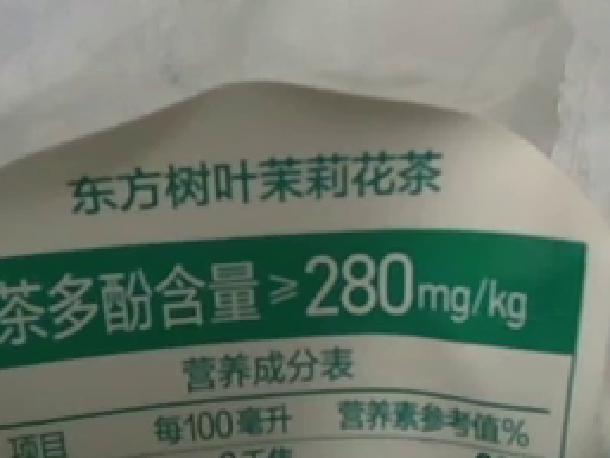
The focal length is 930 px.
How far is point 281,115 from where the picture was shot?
5.6 cm

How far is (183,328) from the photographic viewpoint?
6.0cm

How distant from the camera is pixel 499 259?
59 mm

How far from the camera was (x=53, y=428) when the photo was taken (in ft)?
0.203

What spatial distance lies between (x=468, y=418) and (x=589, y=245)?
0.047ft

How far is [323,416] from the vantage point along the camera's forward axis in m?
0.062

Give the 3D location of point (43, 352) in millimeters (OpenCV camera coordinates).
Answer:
(-17, 8, 60)

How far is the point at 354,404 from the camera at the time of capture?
62mm

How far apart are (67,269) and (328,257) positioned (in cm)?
1.6

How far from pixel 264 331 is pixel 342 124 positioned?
0.014 meters

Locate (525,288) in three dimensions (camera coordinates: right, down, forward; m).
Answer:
(0.014, 0.004, 0.059)

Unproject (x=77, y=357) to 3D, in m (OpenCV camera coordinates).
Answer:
(-0.015, 0.008, 0.060)

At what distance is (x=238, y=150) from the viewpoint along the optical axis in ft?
0.185

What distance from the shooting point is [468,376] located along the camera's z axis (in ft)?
0.201

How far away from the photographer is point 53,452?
6.3cm
